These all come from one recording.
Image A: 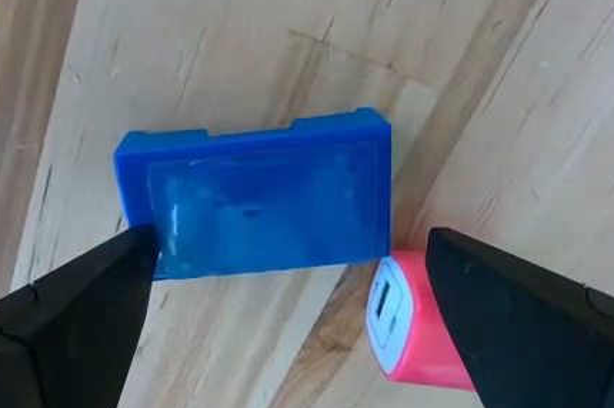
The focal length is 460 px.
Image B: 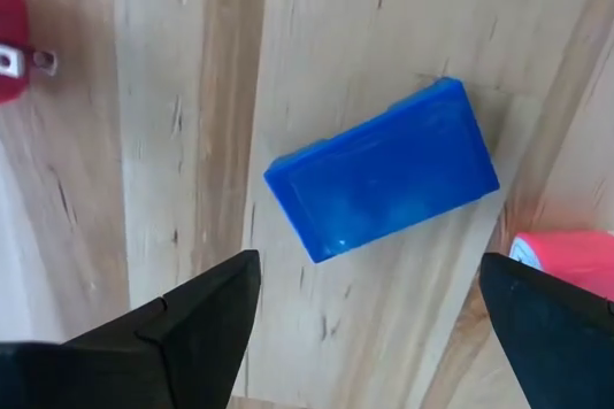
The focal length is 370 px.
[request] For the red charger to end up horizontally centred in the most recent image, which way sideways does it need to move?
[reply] Right
